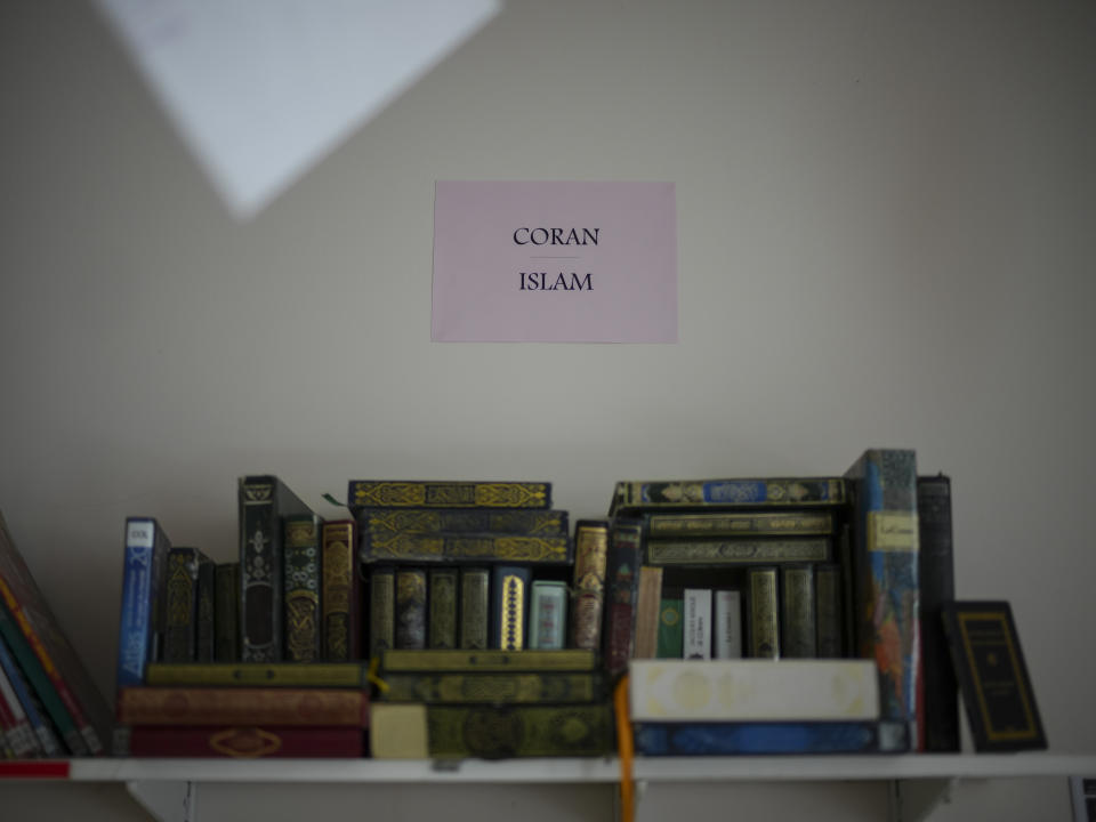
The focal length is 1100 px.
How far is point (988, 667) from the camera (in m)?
1.13
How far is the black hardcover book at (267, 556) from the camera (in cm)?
117.9
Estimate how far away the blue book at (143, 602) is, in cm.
117.1
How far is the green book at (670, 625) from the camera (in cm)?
126.3
